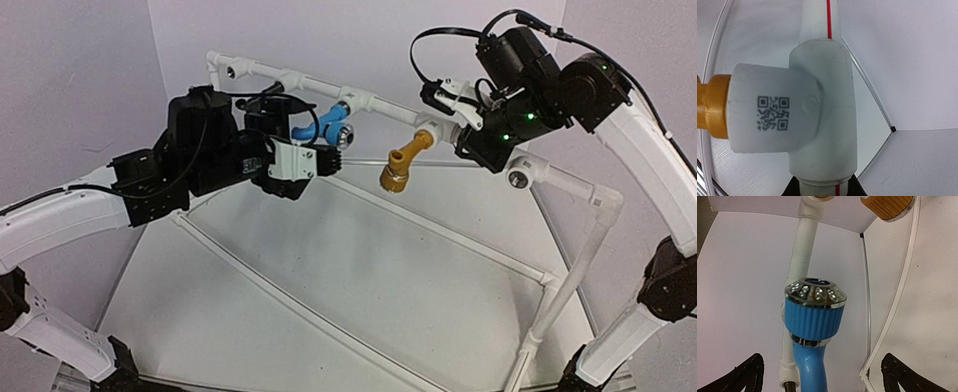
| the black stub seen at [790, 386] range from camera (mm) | 199 |
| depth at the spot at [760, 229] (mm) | 650 |
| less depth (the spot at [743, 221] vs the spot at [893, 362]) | spot at [893, 362] |
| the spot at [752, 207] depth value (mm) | 626 |
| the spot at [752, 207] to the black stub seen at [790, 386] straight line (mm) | 855 |
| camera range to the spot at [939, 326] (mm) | 287 |
